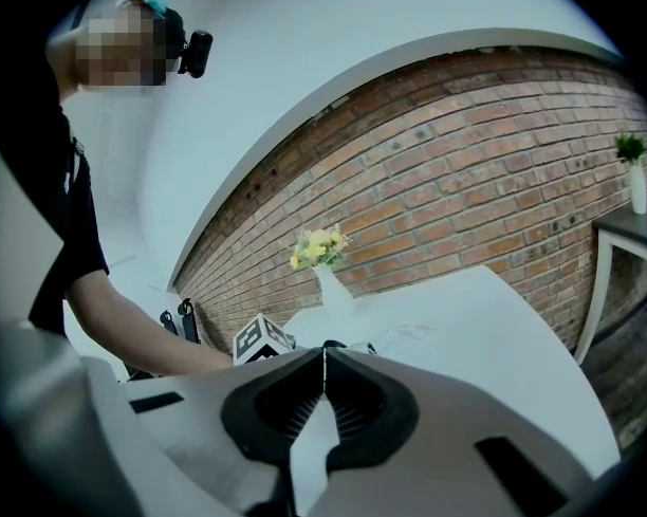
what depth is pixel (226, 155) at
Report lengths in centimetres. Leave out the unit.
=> 51.7
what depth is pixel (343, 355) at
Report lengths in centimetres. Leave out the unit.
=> 9.2
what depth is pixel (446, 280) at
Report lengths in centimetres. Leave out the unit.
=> 41.8
